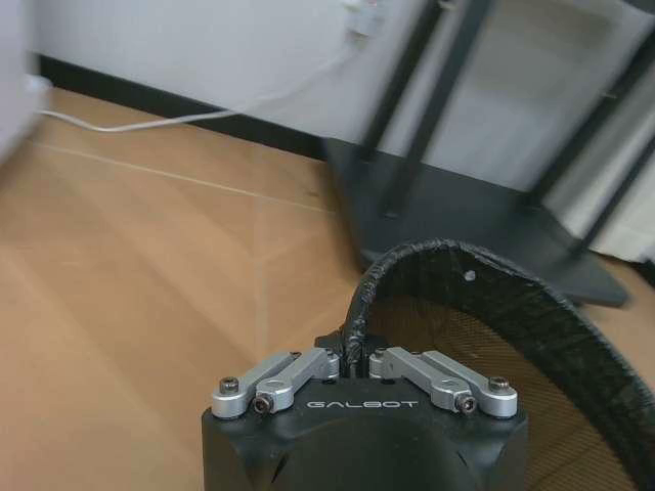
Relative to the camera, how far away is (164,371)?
33.9 cm

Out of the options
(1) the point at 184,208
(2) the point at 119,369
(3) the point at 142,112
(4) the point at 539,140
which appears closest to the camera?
(2) the point at 119,369

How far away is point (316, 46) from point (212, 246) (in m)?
0.41

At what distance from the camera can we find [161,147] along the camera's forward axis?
1.900 feet

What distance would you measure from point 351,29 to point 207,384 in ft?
1.97

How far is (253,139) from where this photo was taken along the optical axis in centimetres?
67.2

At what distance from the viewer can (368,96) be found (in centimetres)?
69.5

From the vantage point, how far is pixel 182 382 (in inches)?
13.22

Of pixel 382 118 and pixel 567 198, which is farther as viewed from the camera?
pixel 567 198

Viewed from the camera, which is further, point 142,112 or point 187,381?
point 142,112

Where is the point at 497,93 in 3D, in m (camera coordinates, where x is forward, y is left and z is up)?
(0.723, -0.365, 0.315)

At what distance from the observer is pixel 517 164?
0.85m

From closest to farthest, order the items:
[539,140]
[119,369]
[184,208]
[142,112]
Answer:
[119,369] → [184,208] → [142,112] → [539,140]

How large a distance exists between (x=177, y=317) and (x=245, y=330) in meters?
0.07

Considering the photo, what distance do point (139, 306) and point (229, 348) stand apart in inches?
4.23

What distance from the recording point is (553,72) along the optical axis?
0.71 metres

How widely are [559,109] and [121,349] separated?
0.92 metres

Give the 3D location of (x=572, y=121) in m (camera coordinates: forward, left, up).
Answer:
(0.787, -0.565, 0.283)

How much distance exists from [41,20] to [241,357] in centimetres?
61.7

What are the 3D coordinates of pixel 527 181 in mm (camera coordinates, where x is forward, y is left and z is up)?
(889, -523, 167)

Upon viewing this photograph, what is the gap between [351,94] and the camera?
68.8 centimetres

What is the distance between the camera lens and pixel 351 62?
0.65 metres

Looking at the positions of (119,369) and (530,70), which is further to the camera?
(530,70)
